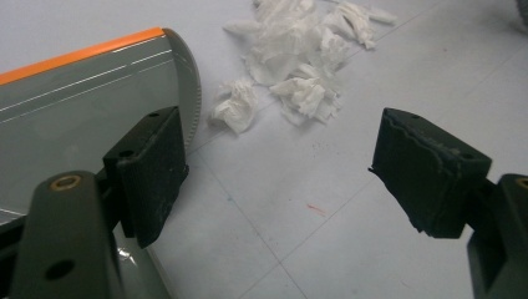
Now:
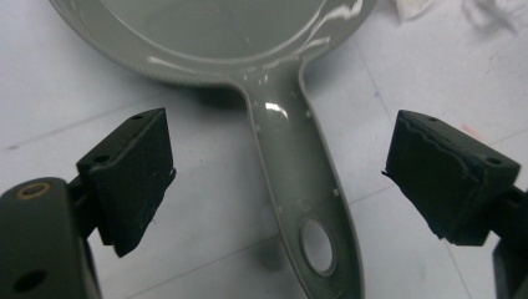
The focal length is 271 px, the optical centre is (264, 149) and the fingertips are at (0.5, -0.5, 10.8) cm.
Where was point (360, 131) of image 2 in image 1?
[221, 236]
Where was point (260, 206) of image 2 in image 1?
out of view
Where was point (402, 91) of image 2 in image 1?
[251, 190]
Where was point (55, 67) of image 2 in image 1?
out of view
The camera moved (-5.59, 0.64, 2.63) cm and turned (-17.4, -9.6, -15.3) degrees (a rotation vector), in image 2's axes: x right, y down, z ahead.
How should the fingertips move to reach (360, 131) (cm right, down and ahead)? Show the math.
Match in image 1: (221, 236)
Lens distortion: small
Corrected for the turn = (221, 236) rotated by (17.4, 9.6, 15.3) degrees = (258, 143)
Shift in x = 258 - 360 = -102 px
Pixels from centre = 258 - 264 = -6 px
Depth = (focal length * move right - pixels from centre * move ahead) / shift = (271 * (-5.59) - (-6) * 2.63) / (-102) = (-1514.89 - (-15.78)) / (-102) = -1499.11 / (-102) = 14.7 cm
Right of the camera = (x - centre x) * depth / focal length = (360 - 264) * 14.7 / 271 = 5.2 cm
Down from the camera = (y - centre y) * depth / focal length = (131 - 149) * 14.7 / 271 = -1.0 cm
From the fingertips = (right, down, depth) - fingertips = (5.2, -1.0, 14.7) - (0.5, -0.5, 10.8) = (4.7, -0.5, 3.9) cm
Between the fingers? no
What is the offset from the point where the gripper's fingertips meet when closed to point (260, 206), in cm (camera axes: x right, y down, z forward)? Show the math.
Match in image 1: out of view, so can't triangulate
Depth by eye ~ 14.0 cm
Right of the camera = (x - centre x) * depth / focal length = (260 - 264) * 14.0 / 271 = -0.2 cm
Down from the camera = (y - centre y) * depth / focal length = (206 - 149) * 14.0 / 271 = 2.9 cm
From the fingertips = (right, down, depth) - fingertips = (-0.2, 2.9, 14.0) - (0.5, -0.5, 10.8) = (-0.7, 3.4, 3.2) cm
Between the fingers? no
